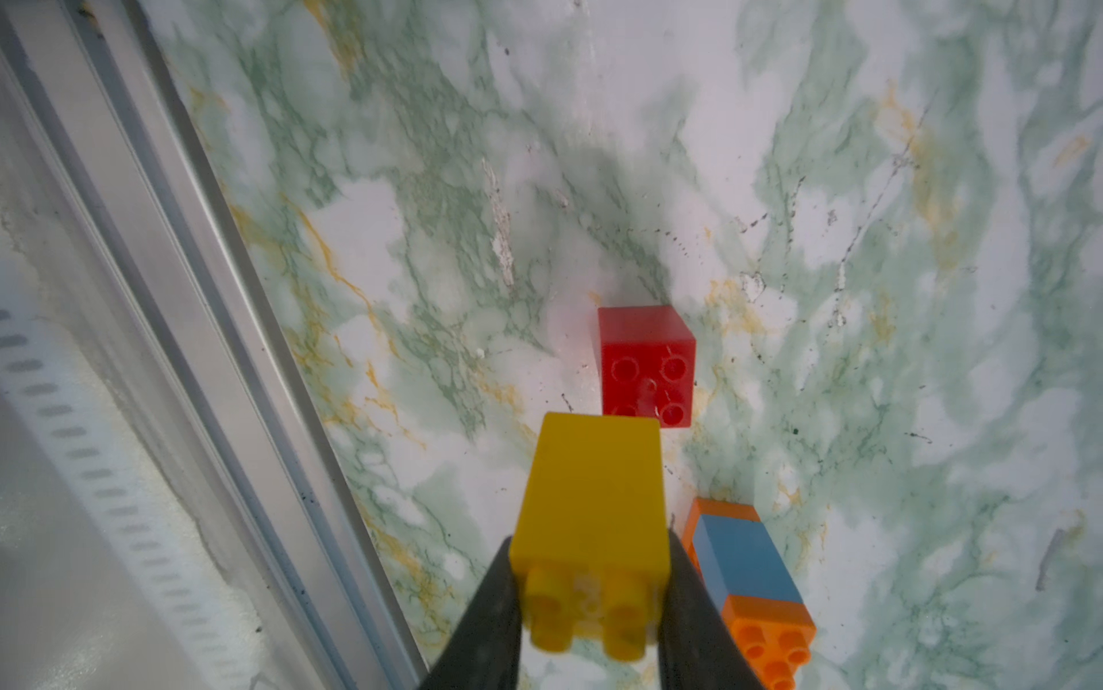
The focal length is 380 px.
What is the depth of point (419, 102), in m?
0.139
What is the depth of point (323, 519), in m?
0.198
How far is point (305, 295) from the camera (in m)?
0.161
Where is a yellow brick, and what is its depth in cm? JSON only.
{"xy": [592, 547], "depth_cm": 7.6}
